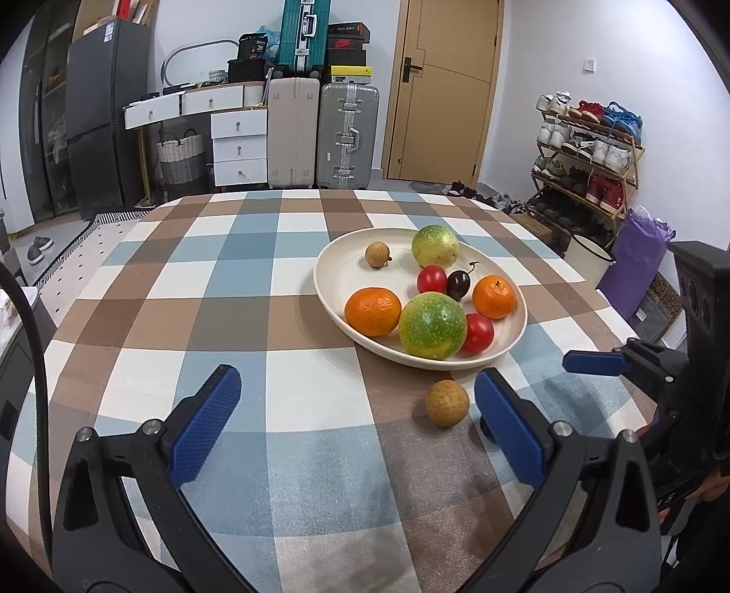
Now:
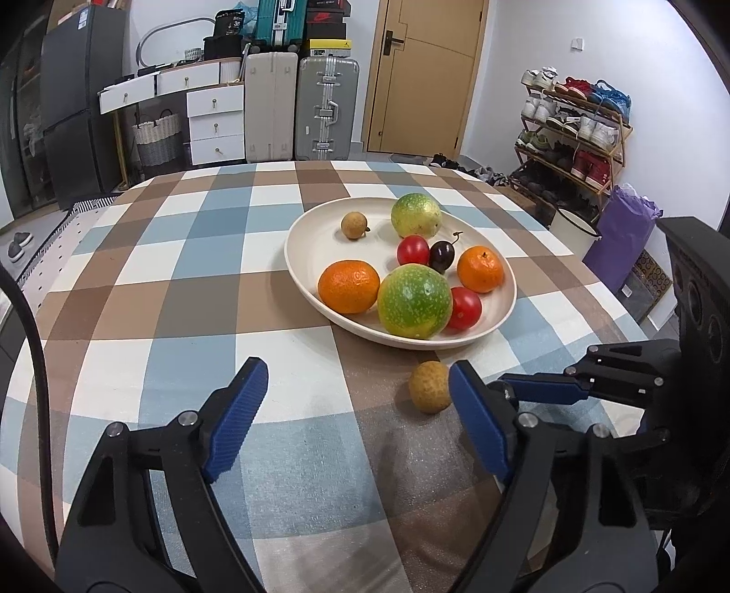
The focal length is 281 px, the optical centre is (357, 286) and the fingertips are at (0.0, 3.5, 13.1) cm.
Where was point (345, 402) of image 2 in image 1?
[366, 415]
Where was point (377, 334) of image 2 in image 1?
[397, 355]
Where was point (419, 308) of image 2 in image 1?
[436, 332]
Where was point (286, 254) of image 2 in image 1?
[315, 280]
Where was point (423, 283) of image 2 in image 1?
[441, 309]
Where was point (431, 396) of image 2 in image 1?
[445, 410]
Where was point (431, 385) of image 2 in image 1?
[446, 400]
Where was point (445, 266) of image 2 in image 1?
[461, 293]
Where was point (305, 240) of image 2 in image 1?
[332, 267]
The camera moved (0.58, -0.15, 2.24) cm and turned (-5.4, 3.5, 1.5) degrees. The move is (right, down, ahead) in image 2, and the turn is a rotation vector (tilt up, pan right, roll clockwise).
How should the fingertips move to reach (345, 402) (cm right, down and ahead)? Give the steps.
Same point in image 1: (366, 415)
Lens distortion: too large to triangulate
Depth ≈ 18.8 cm
Right of the camera ≈ -0.9 cm
Down from the camera ≈ 8.3 cm
From the fingertips = (right, down, depth) − fingertips = (-0.9, 8.3, 18.8) − (0.0, 3.5, 13.1) = (-0.9, 4.8, 5.7) cm
Would the fingertips close on that exact spot? no
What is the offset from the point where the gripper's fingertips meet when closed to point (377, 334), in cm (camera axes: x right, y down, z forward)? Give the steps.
Same point in image 1: (397, 355)
Lens distortion: small
Without the rotation = (397, 355) rotated by (5.4, -3.5, -1.5) degrees = (380, 326)
Disparity in y = 326 − 334 = -8 px, too small to triangulate
Depth ≈ 19.5 cm
Right of the camera = (x − centre x) × depth / focal length = (377 − 357) × 19.5 / 281 = 1.4 cm
Down from the camera = (y − centre y) × depth / focal length = (334 − 286) × 19.5 / 281 = 3.3 cm
From the fingertips = (right, down, depth) − fingertips = (1.4, 3.3, 19.5) − (0.0, 3.5, 13.1) = (1.4, -0.2, 6.4) cm
Would the fingertips close on that exact spot? no
